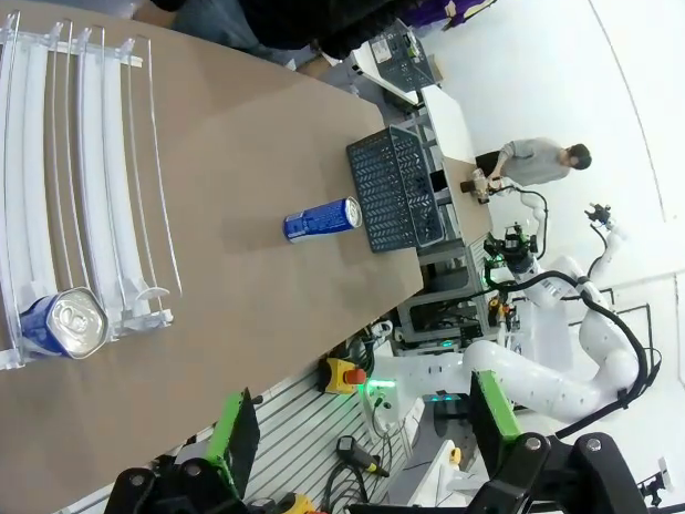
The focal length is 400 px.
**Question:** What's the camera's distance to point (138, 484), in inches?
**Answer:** 3.2 in or so.

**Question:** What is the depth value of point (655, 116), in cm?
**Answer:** Depth: 308.4 cm.

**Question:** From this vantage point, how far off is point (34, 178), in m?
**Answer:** Close to 0.340 m.

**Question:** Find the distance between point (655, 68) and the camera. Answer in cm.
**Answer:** Close to 299.4 cm.

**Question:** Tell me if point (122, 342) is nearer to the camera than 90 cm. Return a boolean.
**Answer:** true

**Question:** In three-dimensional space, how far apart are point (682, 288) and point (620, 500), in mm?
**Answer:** 4520 mm

